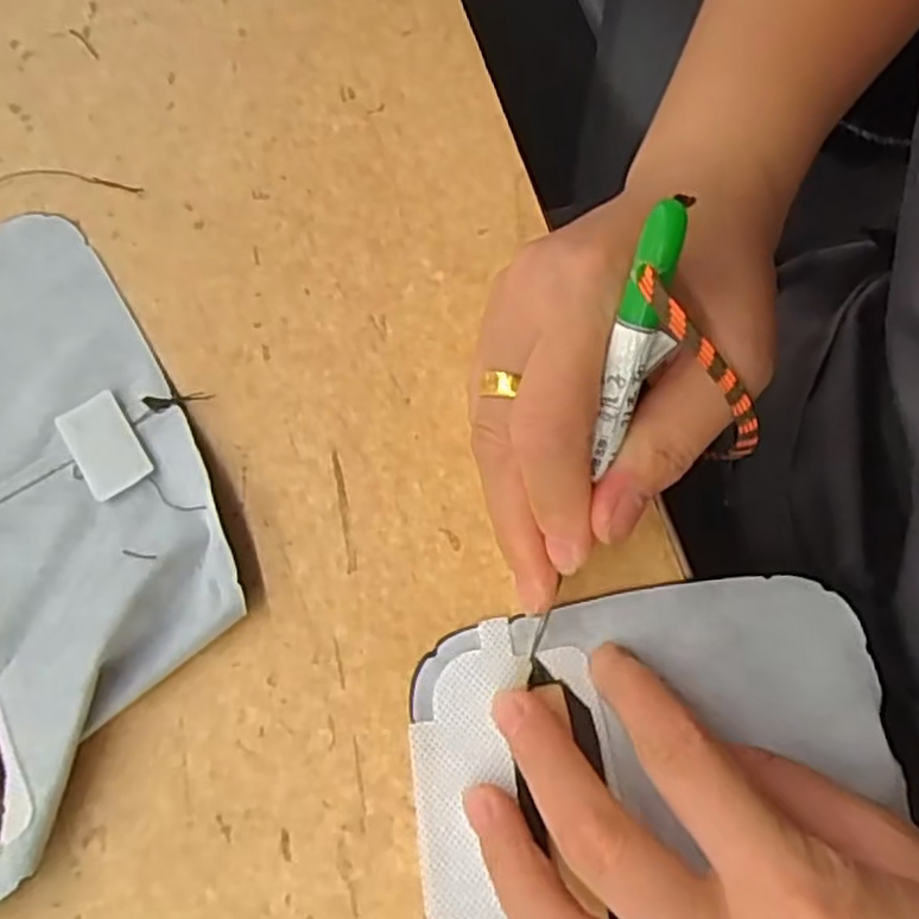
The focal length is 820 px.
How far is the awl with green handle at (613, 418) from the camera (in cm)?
20.0
